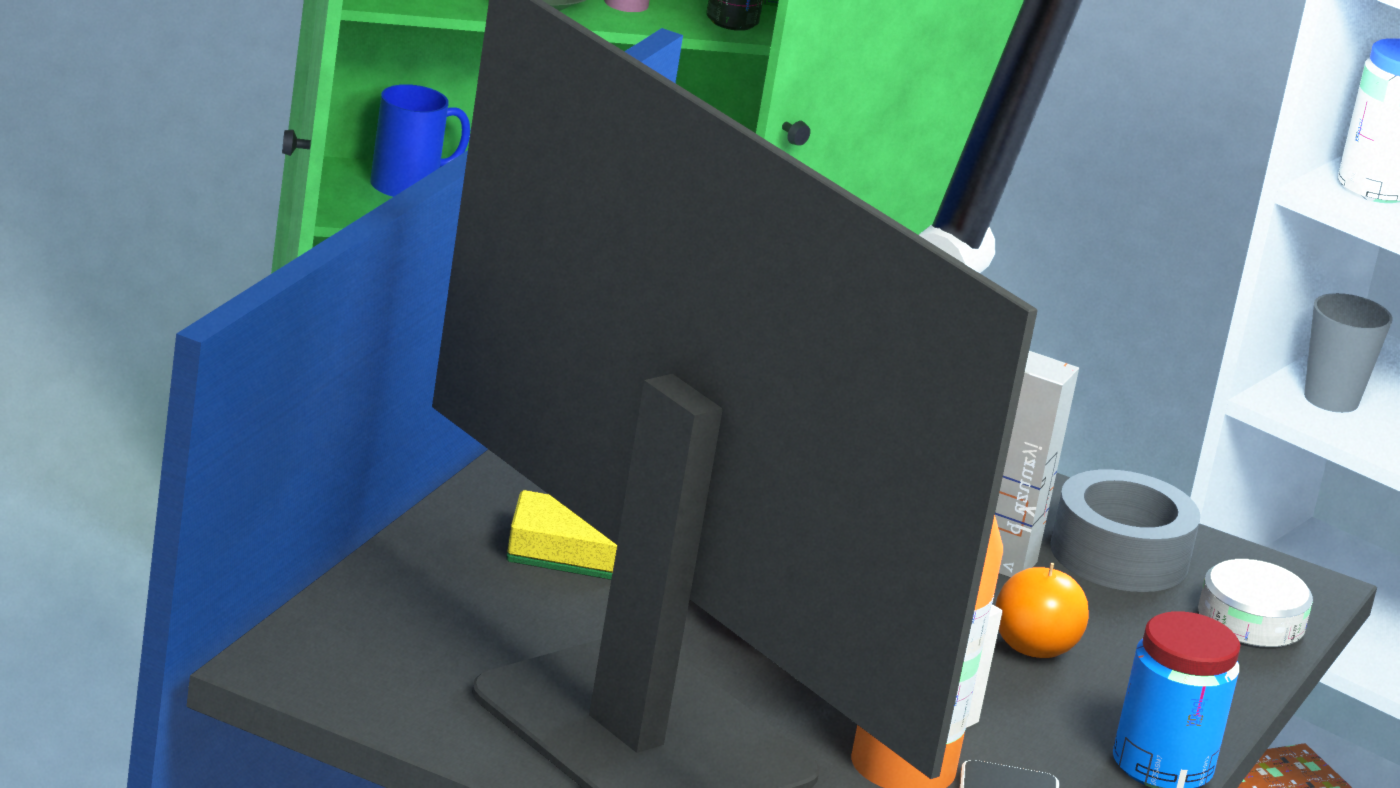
Tell me how far into the scene the monitor at <719, 413> sits, measured from the camera. Give it in meters. -> 2.90 m
What is the distance between the jar at <1177, 701> and the monitor at <719, 413>, measured point to point, in meters? -> 0.41 m
Depth to the point at <566, 677>, please. Give it in meters. -> 3.08 m
Distance, the sponge at <557, 539> to the point at <566, 677>, in meters? -> 0.17 m
